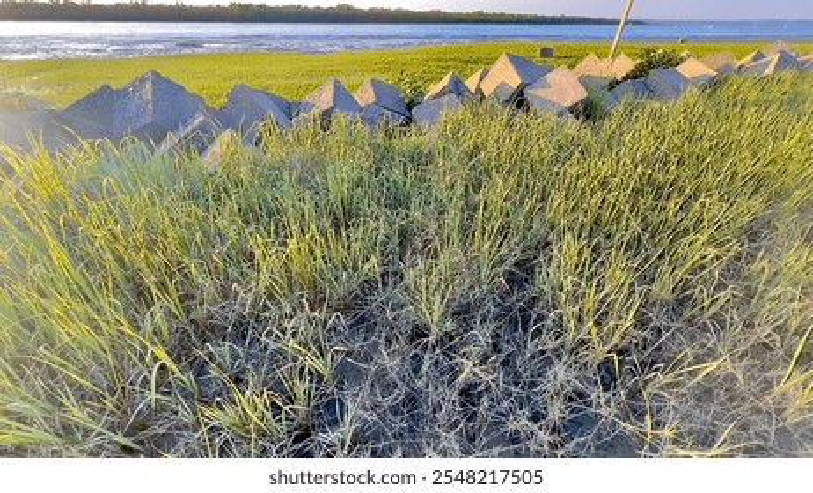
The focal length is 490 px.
The gray concrete block seen at (435,110) is at a depth of 421 cm.
The camera sees the surface at (465,296) at a depth of 221 cm.
Looking through the camera, the surface at (622,384) is about 201 cm away.
The camera depth at the surface at (380,370) is 204 cm.
